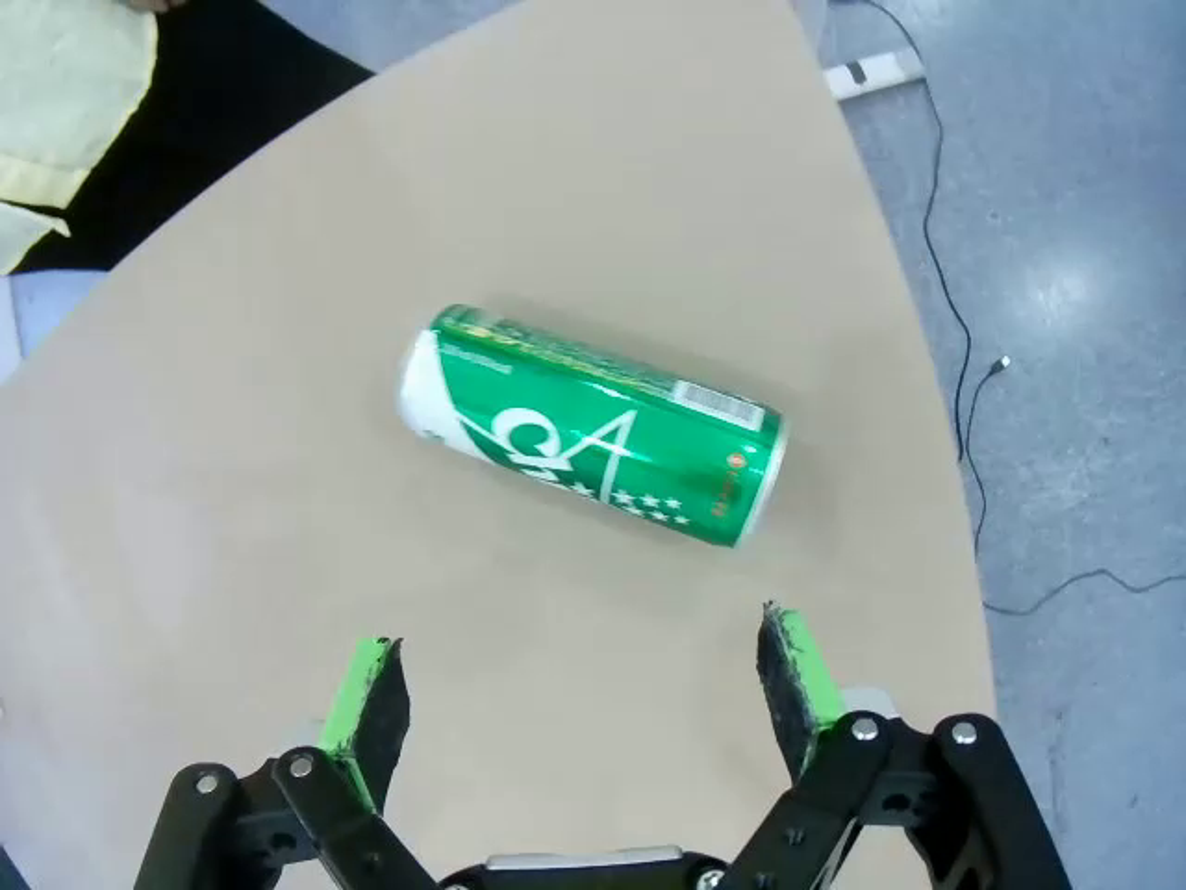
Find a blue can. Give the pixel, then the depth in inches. I don't see the blue can anywhere in the frame.
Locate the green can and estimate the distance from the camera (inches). (593,451), 8.5 in
